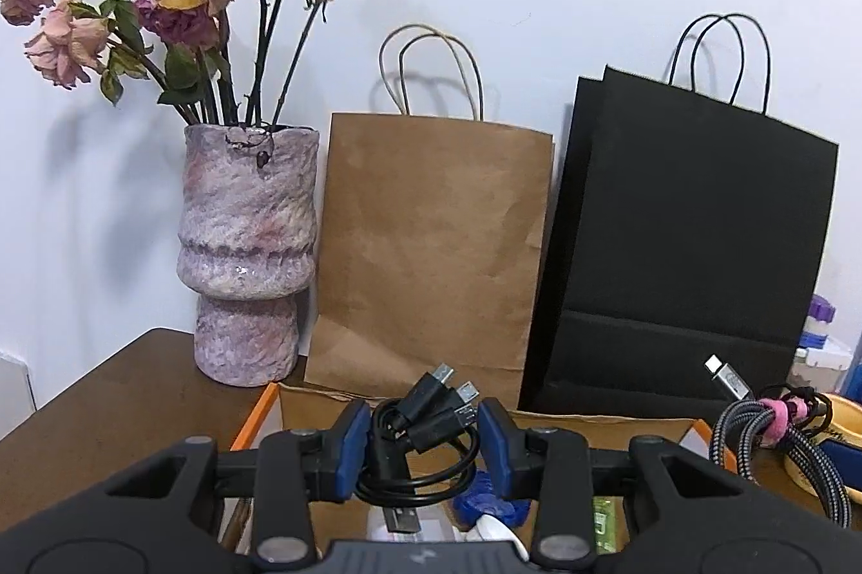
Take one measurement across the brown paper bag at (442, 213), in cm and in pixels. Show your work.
Actual size ≈ 20.2 cm
Endpoints: (324, 202), (543, 224)
Size in pixels = √((543 − 324)² + (224 − 202)²) = 220 px
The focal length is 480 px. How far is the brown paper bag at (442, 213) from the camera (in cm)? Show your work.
Depth = focal length × actual size / size in pixels = 480 × 20.2 / 220 = 44.1 cm
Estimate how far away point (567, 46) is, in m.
0.414
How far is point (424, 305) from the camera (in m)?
0.427
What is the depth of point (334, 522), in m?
0.287
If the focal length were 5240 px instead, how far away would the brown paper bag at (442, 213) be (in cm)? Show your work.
Depth = focal length × actual size / size in pixels = 5240 × 20.2 / 220 = 481.1 cm
